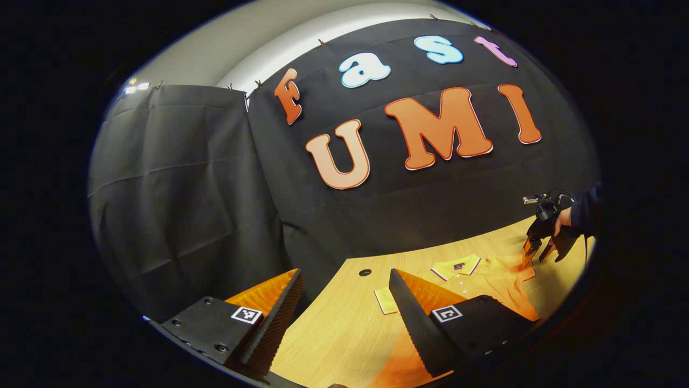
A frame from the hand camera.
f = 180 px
1. Which object lies further away from the lens, point (345,109) or point (376,301)?
Point (345,109).
2. What depth would a depth sensor at the camera report for point (464,225)?
62.9 centimetres.
3. From where this photo was taken, how far away is point (471,192)?
58.7 centimetres.
4. What distance is point (381,74) from the camera at?
58.4 centimetres.
5. How far is point (347,77) to point (381,74)?
16.8 centimetres.
6. Are the camera and point (413,114) separated by more than 30 centimetres? Reply YES or NO.
YES.
7. Depth estimate for point (347,77), please.
64.5 centimetres.
